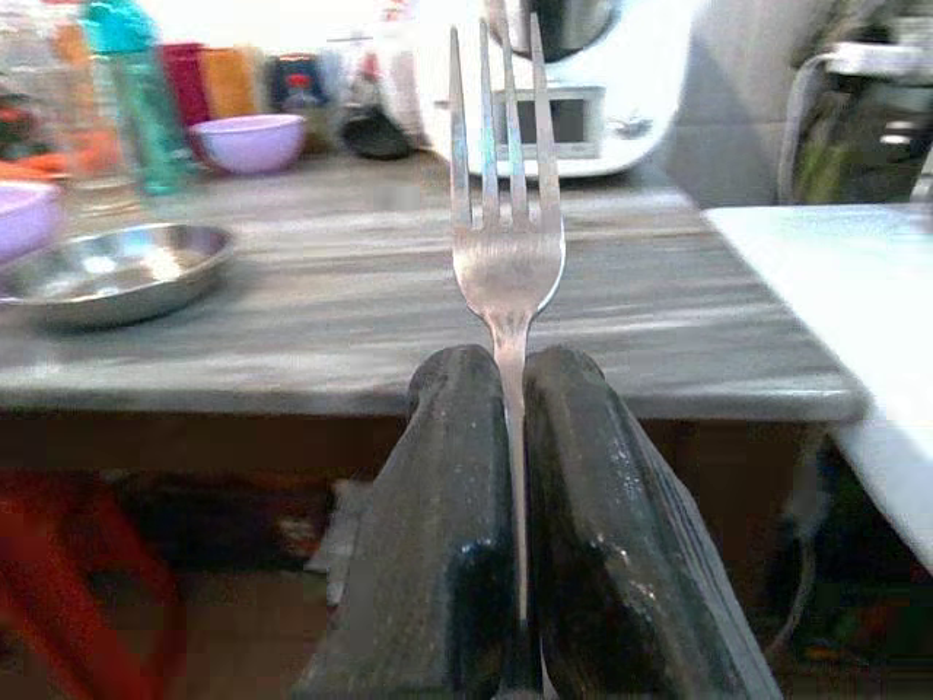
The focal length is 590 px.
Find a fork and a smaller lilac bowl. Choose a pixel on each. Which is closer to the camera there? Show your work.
Fork: pixel (506, 261), depth ≈ 12.3 cm
Smaller lilac bowl: pixel (260, 142), depth ≈ 75.1 cm
Depths: 12.3 < 75.1
Answer: fork
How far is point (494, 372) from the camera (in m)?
0.091
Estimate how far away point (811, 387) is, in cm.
28.1
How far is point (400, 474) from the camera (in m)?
0.066
